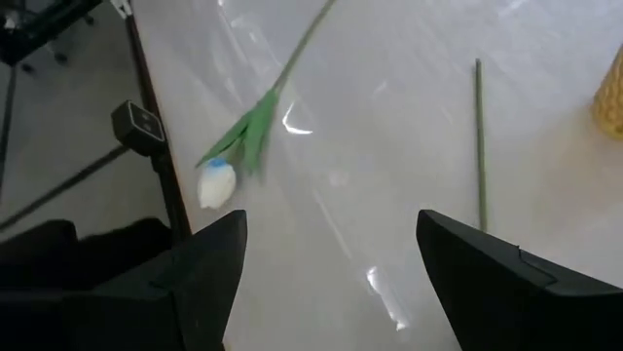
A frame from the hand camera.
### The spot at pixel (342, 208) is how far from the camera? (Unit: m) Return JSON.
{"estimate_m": 0.28}

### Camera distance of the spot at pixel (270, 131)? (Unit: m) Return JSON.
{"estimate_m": 0.34}

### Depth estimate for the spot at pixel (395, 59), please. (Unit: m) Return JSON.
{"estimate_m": 0.32}

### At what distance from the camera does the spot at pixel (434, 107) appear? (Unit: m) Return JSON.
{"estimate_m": 0.28}

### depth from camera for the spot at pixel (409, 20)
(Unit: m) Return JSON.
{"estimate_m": 0.33}

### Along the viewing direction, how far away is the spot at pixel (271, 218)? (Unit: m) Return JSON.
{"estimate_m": 0.30}

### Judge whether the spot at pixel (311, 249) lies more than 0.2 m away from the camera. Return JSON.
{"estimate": true}

